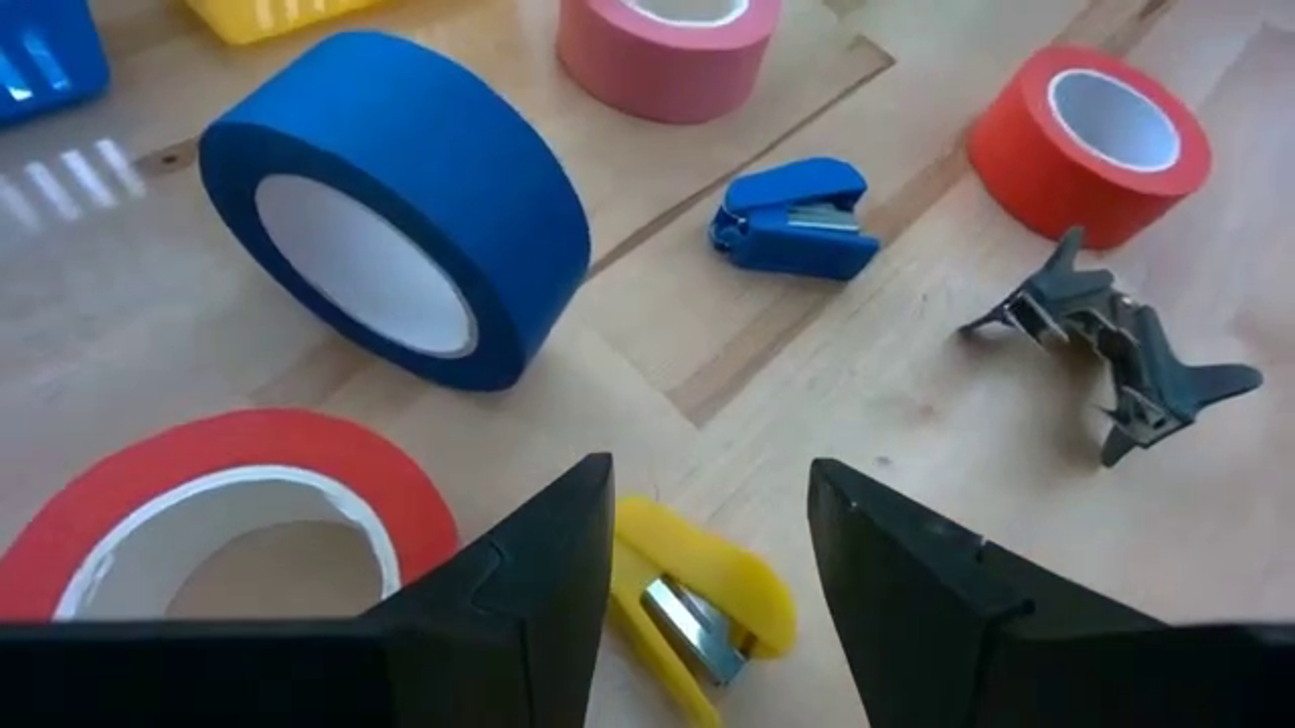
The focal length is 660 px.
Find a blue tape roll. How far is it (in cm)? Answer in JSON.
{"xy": [393, 193], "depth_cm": 8.7}
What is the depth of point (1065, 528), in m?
0.151
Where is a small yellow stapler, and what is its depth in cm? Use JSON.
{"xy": [703, 609], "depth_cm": 11.0}
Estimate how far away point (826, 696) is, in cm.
12.4
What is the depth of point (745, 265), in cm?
16.6
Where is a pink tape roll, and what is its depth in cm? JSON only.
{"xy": [662, 57], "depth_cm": 16.7}
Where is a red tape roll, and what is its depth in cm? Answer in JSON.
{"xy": [1049, 134], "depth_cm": 18.0}
